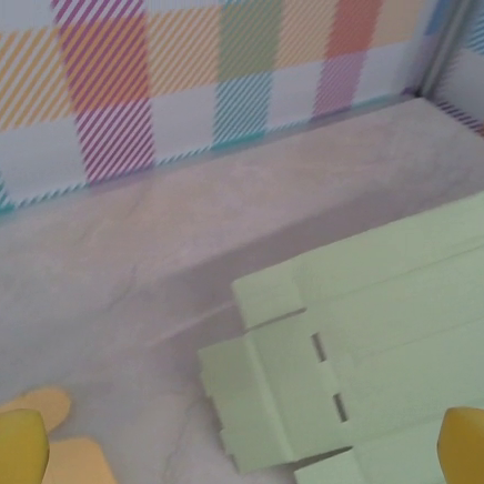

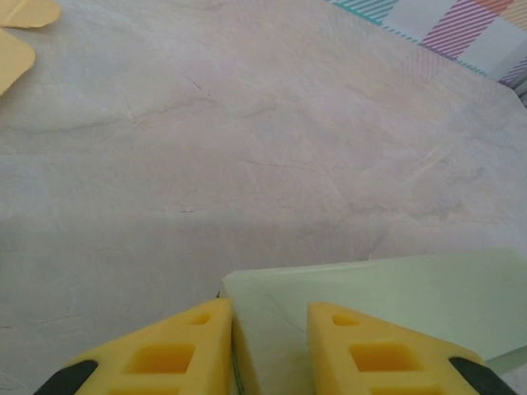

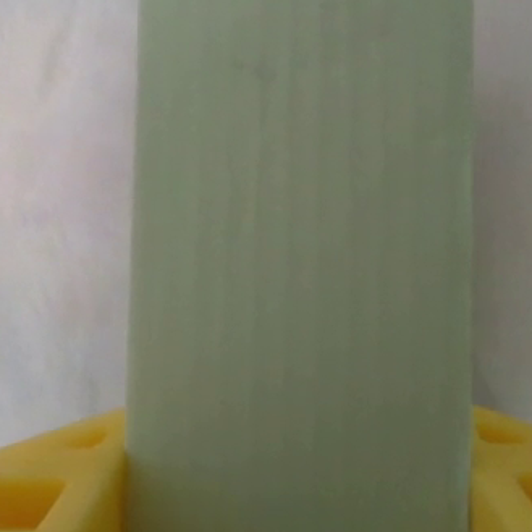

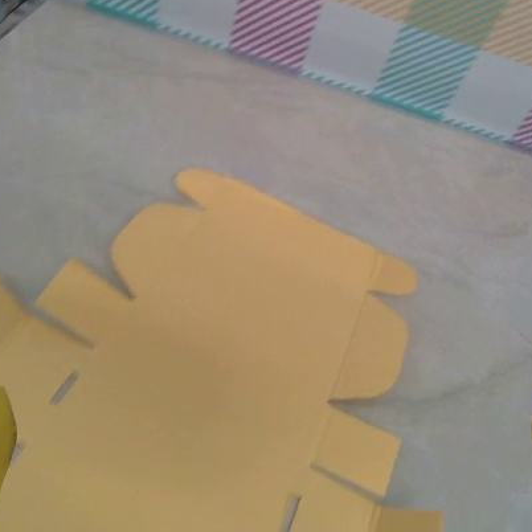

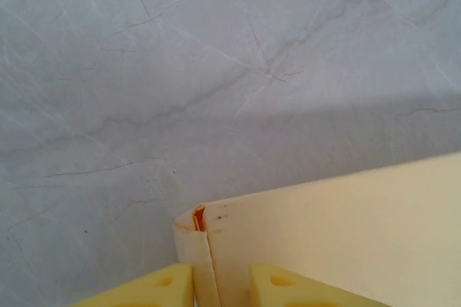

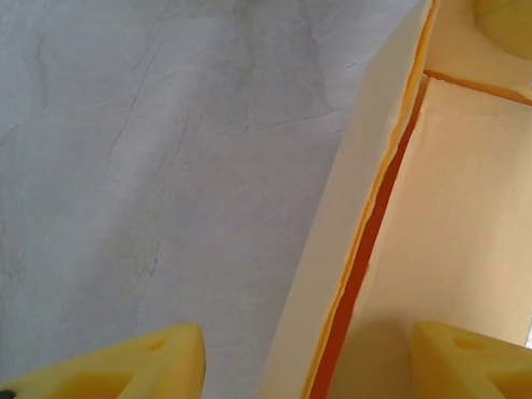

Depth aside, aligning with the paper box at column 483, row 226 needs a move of 3.9 centimetres right and 2.3 centimetres up.
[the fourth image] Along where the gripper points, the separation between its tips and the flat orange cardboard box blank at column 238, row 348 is 19.9 centimetres.
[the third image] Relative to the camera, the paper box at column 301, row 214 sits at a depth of 7.2 centimetres.
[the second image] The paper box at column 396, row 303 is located 4.6 centimetres from the end effector's fingertips.
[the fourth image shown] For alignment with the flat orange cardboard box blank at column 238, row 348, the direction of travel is left.
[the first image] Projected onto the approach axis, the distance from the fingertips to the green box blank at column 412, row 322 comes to 18.1 centimetres.
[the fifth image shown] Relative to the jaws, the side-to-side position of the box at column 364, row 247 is 4.3 centimetres right.
